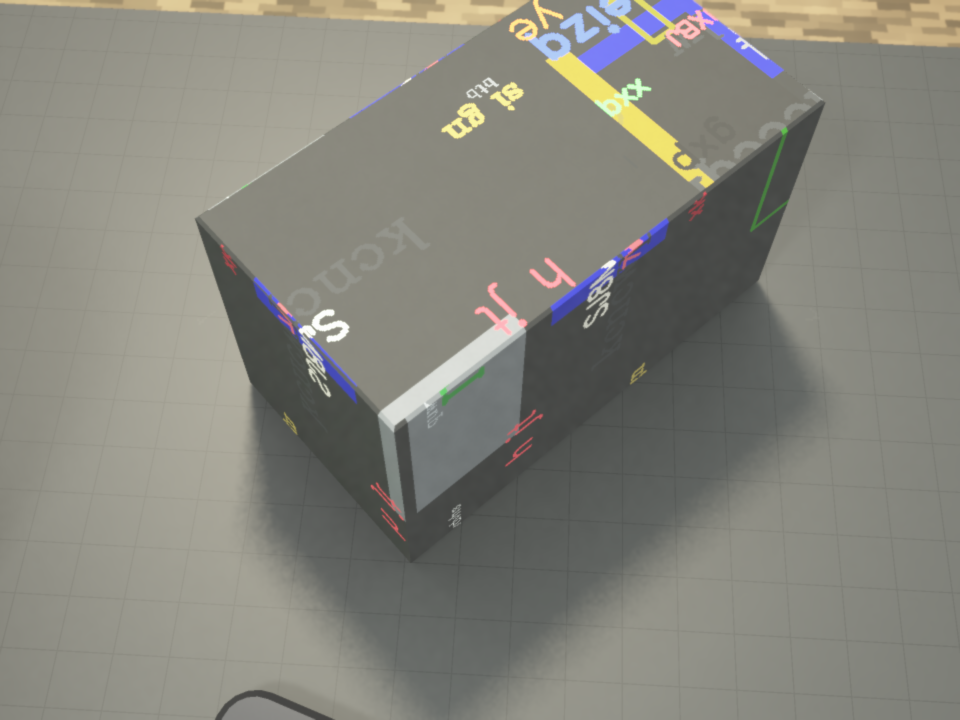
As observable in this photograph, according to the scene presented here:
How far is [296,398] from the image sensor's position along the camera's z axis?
28.8 cm

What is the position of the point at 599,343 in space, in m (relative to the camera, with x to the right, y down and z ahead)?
(0.028, -0.004, 0.283)

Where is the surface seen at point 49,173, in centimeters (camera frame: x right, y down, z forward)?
(-12.5, -5.4, 35.7)

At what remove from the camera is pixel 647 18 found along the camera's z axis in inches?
11.27

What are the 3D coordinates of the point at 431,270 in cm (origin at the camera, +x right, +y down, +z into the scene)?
(-1.0, -1.8, 25.2)

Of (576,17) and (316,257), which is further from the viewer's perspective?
(576,17)

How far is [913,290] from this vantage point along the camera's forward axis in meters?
0.34

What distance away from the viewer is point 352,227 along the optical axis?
0.844 feet

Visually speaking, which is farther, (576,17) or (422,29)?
(422,29)

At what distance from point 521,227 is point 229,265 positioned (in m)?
0.06

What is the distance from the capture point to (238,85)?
37.4cm

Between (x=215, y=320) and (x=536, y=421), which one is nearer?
(x=536, y=421)

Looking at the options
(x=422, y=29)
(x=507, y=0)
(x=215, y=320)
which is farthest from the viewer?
(x=507, y=0)

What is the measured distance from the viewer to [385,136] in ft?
0.88

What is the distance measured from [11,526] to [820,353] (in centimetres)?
21.3

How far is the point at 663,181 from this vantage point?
263mm

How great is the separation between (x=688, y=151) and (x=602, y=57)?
0.03m

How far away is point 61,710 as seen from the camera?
0.927 ft

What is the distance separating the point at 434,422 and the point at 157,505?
9.7 centimetres

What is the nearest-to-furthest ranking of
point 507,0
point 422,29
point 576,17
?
1. point 576,17
2. point 422,29
3. point 507,0

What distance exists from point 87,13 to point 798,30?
1.28 metres

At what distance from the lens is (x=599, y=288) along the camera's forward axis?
25.8cm
